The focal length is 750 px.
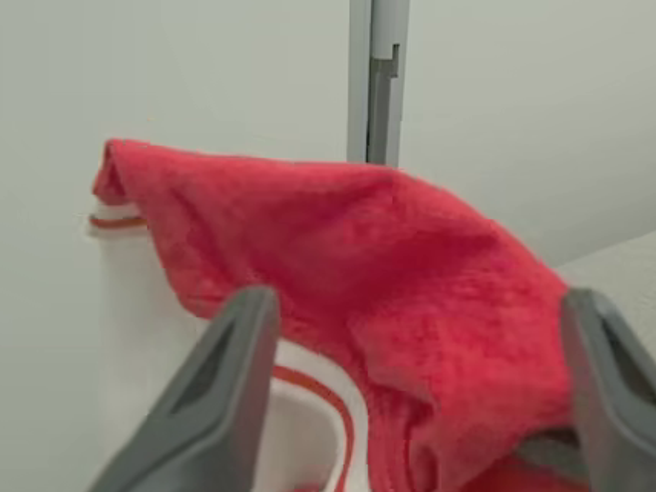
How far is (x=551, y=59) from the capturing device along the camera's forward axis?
884mm

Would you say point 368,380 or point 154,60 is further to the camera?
point 154,60

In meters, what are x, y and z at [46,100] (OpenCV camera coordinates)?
(-0.198, -0.104, 0.568)

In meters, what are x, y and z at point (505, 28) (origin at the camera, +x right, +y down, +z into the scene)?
(0.196, -0.243, 0.819)

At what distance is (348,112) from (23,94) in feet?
0.959

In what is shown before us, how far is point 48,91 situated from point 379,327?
1.587 ft

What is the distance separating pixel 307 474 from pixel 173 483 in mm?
82

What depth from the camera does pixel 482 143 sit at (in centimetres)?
86.5

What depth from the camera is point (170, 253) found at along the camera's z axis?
15.4 centimetres

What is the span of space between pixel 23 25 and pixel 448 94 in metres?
0.425

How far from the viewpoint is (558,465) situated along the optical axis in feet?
0.447

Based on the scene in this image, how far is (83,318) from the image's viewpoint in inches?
25.32

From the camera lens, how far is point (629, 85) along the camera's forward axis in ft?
3.257

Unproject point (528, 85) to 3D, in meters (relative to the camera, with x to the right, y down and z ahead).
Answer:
(0.237, -0.193, 0.874)

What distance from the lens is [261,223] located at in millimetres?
150

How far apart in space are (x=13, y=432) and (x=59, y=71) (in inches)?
11.49

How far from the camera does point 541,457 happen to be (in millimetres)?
138

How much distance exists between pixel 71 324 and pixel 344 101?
31.3cm

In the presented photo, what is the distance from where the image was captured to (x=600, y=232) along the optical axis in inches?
42.83
